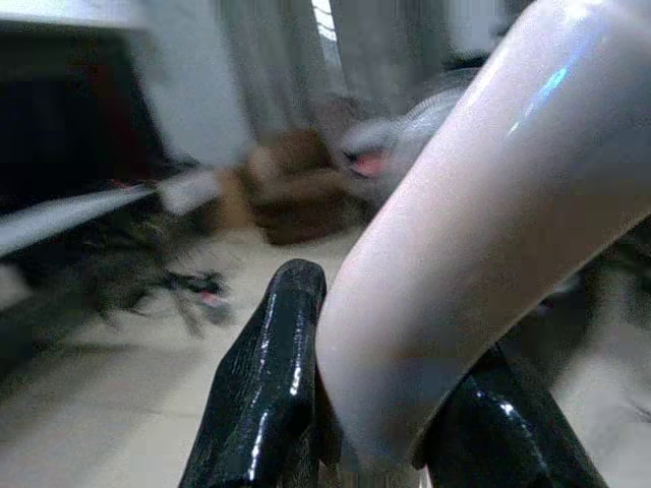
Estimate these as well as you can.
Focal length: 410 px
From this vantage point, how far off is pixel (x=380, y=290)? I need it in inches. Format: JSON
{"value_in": 2.3}
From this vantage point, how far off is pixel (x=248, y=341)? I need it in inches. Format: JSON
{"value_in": 2.5}
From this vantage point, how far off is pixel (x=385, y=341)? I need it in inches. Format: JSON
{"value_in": 2.3}
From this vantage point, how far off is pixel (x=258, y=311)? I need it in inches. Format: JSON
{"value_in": 2.9}
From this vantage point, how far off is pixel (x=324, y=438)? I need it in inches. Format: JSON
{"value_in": 2.6}
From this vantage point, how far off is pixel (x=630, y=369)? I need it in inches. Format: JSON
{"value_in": 35.4}
